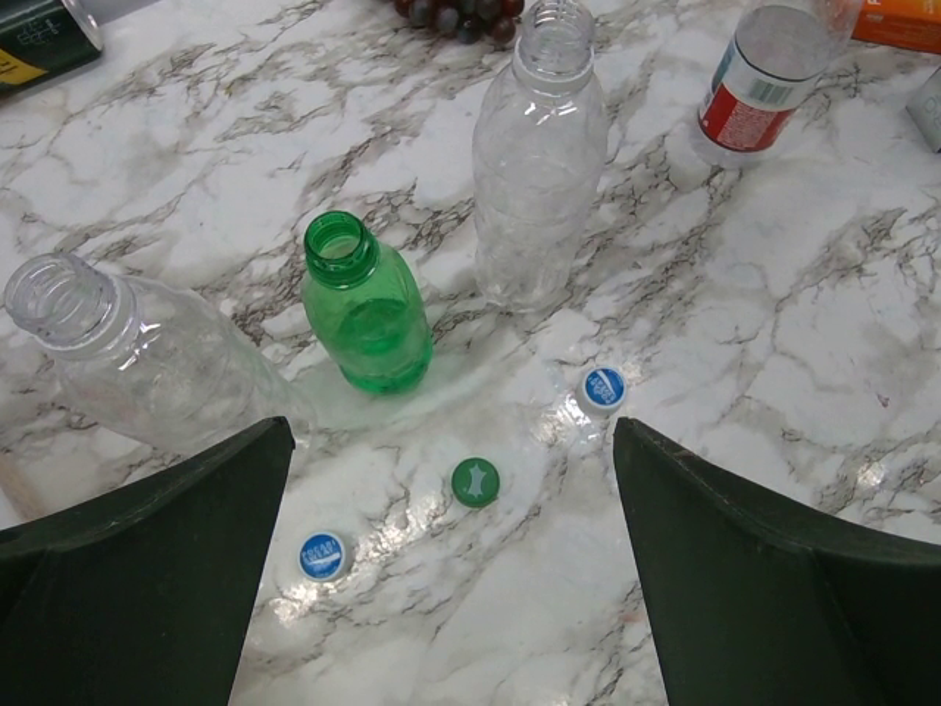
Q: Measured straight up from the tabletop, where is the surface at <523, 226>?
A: 117 millimeters.
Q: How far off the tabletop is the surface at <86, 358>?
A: 185 millimeters.
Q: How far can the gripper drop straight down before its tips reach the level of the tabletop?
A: 219 millimeters.
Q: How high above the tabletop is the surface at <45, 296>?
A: 205 millimeters.
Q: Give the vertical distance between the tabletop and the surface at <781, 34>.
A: 96 millimeters.
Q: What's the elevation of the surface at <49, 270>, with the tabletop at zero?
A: 206 millimeters.
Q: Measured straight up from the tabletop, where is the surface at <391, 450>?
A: 0 millimeters.
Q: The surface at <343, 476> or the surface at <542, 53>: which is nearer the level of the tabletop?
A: The surface at <343, 476>.
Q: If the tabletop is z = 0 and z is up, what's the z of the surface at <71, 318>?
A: 200 millimeters.
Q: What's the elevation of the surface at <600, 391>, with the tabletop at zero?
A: 15 millimeters.
